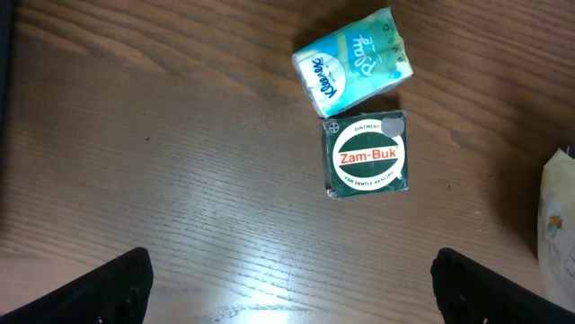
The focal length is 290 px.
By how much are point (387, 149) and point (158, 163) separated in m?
0.19

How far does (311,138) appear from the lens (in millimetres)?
244

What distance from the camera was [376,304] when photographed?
10.95 inches

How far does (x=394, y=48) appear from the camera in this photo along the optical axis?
0.668 ft

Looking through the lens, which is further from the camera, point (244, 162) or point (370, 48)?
point (244, 162)

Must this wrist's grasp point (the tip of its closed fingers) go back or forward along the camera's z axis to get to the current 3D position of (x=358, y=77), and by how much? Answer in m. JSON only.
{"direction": "forward", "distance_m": 0.109}

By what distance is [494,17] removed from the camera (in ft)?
0.76

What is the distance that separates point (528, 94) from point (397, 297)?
0.701 feet

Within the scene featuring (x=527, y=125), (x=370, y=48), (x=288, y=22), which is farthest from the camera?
(x=527, y=125)

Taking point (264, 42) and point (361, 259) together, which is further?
point (361, 259)

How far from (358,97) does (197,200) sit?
6.18 inches

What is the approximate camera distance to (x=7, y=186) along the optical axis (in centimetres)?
24.2

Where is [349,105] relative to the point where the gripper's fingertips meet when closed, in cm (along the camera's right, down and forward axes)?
(4.4, -7.5, 11.8)

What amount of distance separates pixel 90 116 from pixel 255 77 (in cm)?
13.7

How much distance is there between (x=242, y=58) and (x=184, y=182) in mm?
113

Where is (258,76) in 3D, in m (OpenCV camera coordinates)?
(-0.025, -0.069, 0.232)

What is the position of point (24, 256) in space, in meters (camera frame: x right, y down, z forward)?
(-0.234, 0.082, 0.255)

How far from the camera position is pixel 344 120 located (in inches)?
8.62

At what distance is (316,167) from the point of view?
24.9 centimetres

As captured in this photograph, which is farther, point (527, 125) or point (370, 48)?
point (527, 125)

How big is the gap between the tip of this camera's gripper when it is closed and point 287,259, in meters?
0.18

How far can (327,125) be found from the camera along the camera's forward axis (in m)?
0.22

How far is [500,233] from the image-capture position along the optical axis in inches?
10.55

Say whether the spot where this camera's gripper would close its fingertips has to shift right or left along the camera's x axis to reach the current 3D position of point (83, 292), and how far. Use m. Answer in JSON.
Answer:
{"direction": "left", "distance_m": 0.048}

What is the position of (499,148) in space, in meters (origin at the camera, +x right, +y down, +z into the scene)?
(0.182, -0.012, 0.252)

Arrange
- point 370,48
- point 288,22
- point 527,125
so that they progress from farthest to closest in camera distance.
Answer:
point 527,125, point 288,22, point 370,48

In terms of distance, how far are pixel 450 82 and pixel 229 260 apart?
9.60 inches
